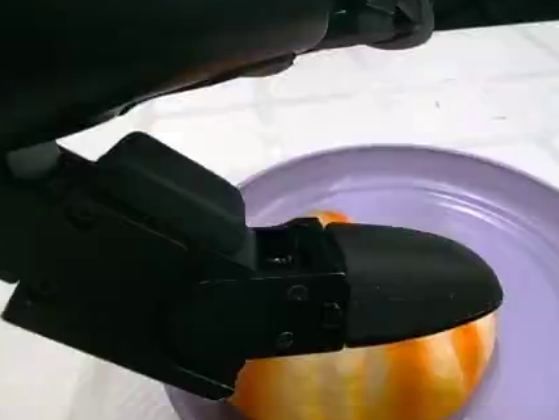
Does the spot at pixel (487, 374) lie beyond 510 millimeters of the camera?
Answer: no
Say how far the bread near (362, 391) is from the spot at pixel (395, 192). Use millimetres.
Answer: ~137 millimeters
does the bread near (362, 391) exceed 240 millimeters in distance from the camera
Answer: no
